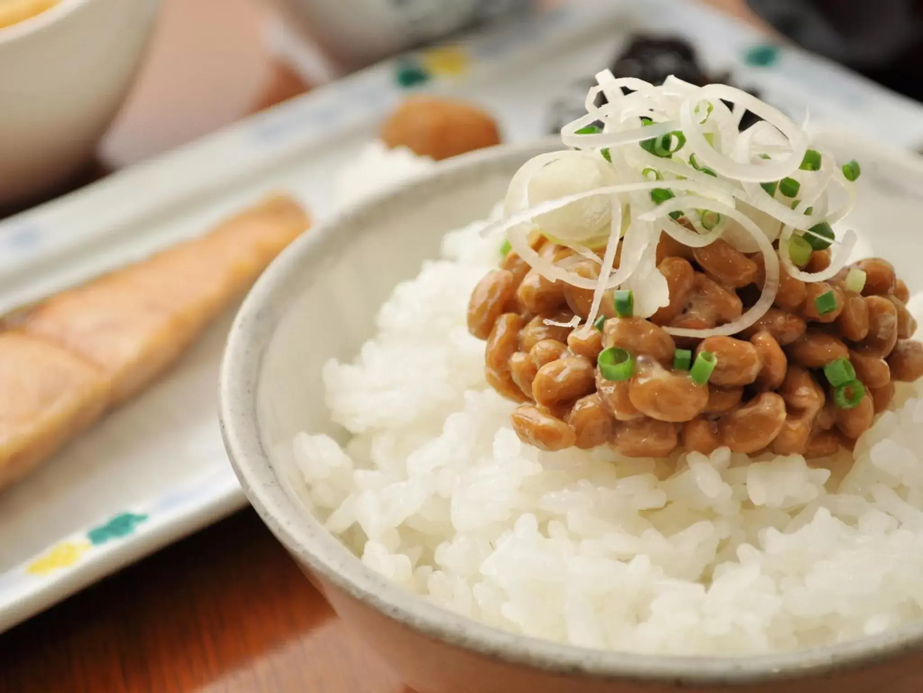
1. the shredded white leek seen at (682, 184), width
About 2.1 inches.
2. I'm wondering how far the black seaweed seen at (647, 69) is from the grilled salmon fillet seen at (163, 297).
About 5.0 inches.
